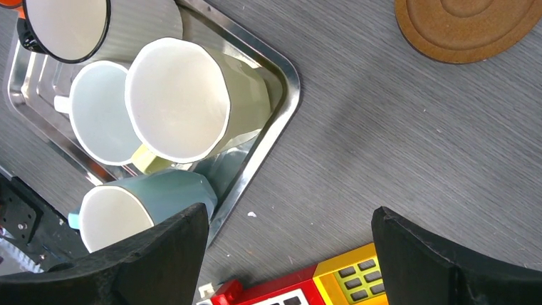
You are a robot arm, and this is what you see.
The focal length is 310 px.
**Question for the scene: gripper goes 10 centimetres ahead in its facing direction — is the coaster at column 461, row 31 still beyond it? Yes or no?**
Yes

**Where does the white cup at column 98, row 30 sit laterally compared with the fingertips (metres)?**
0.149 metres left

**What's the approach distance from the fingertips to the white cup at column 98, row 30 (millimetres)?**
156 millimetres

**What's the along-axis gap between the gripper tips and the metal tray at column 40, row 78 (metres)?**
0.264 metres

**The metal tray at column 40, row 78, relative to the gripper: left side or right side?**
Left

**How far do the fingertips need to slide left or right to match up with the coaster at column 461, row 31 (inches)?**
5.3 inches right

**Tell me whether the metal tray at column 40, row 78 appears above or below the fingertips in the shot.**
Above

